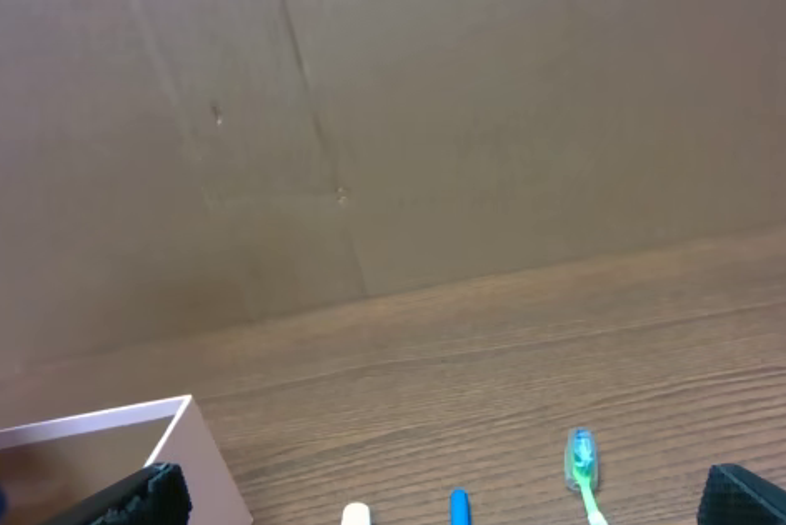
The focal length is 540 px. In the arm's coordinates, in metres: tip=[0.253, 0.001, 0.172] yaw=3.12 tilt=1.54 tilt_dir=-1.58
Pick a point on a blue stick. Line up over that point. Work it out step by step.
Blue stick: at (462, 500)
Going straight down, the gripper lands: below the picture
Error right in the picture ~ -0.022 m
Error up in the picture ~ 0.166 m
Picture right, in the arm's axes = (cos(yaw), sin(yaw)) = (cos(3.12), sin(3.12)) = (-1.000, 0.022)
Picture up, in the arm's axes = (-sin(yaw), cos(yaw)) = (-0.022, -1.000)
Move = error right * picture right + error up * picture up = -0.022 * (-1.000, 0.022) + 0.166 * (-0.022, -1.000) = (0.018, -0.166) m
Goal = tip + move = (0.253, 0.001) + (0.018, -0.166) = (0.271, -0.165) m
Length of the move = sqrt(0.018**2 + (-0.166)**2) = 0.167 m
Lined up already (within 0.02 m)? 0.167 >= 0.02, so no
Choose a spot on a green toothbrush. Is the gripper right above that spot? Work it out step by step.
Green toothbrush: at (580, 459)
Going straight down, the gripper lands: below the picture
Error right in the picture ~ 0.052 m
Error up in the picture ~ 0.179 m
Picture right, in the arm's axes = (cos(yaw), sin(yaw)) = (cos(3.12), sin(3.12)) = (-1.000, 0.022)
Picture up, in the arm's axes = (-sin(yaw), cos(yaw)) = (-0.022, -1.000)
Move = error right * picture right + error up * picture up = 0.052 * (-1.000, 0.022) + 0.179 * (-0.022, -1.000) = (-0.056, -0.178) m
Goal = tip + move = (0.253, 0.001) + (-0.056, -0.178) = (0.197, -0.177) m
Length of the move = sqrt((-0.056)**2 + (-0.178)**2) = 0.187 m
Lined up (within 0.02 m)? 0.187 >= 0.02, so no
